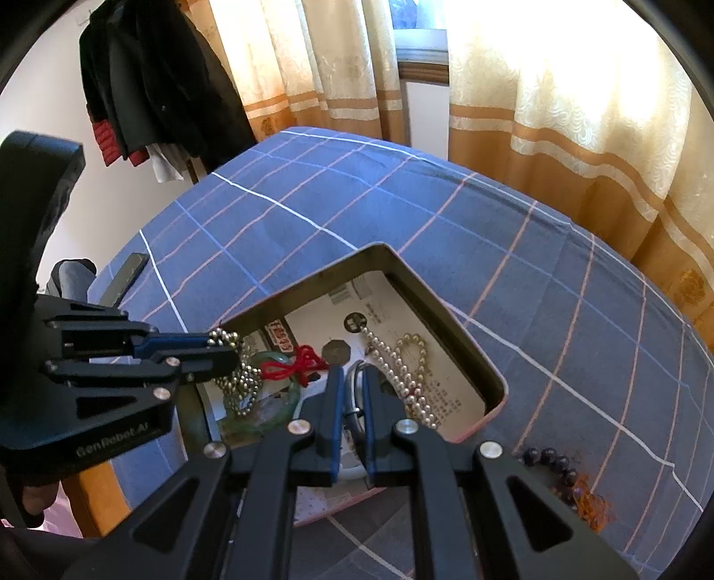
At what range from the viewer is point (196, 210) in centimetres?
38.2

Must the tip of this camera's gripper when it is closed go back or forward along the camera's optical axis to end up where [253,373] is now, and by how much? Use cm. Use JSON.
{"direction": "forward", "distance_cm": 4.9}

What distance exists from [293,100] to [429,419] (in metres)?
1.02

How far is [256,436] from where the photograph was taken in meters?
0.18

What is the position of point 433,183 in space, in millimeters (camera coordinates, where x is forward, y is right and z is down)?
(303, 105, -150)

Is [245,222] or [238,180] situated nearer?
[245,222]

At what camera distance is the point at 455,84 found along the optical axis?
0.42 m

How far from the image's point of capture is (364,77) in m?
0.51

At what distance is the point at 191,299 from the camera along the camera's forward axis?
0.27 m

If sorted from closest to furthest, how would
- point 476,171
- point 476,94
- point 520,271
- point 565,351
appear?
point 565,351, point 520,271, point 476,94, point 476,171

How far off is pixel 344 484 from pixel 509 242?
263mm

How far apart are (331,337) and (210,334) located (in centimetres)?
9.9

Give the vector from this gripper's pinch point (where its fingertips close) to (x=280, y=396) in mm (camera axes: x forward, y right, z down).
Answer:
(53, -50, 29)

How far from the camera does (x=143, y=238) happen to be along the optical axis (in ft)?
1.25

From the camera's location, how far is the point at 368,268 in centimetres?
23.1

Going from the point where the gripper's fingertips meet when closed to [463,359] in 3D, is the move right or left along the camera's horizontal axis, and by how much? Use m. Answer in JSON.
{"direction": "right", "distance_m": 0.077}

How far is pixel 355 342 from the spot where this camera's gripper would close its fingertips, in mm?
86

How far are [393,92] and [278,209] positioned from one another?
57.2cm

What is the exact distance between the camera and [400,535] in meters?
0.13

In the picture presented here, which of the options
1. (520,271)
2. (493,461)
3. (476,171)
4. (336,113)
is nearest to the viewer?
(493,461)

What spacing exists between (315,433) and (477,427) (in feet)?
0.33

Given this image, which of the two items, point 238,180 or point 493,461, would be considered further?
point 238,180

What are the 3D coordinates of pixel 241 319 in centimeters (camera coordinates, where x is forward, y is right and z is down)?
(19.6, -8.1, 1.1)

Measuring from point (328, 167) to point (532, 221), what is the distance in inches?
11.13

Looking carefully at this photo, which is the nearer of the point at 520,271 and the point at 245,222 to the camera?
the point at 520,271

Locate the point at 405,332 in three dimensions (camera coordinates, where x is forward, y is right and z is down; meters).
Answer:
(0.210, 0.044, 0.022)

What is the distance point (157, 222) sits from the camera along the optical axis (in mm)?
399
